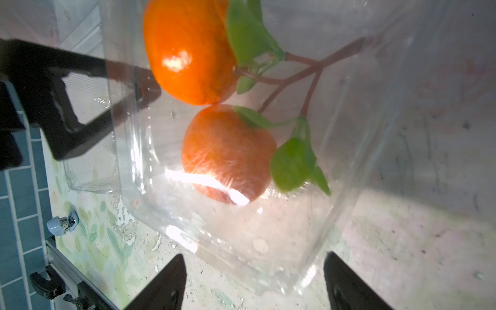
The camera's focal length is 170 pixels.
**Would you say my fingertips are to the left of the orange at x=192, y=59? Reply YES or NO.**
NO

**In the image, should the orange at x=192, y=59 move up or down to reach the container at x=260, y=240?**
Down

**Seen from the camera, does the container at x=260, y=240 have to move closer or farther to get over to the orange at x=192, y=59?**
Closer

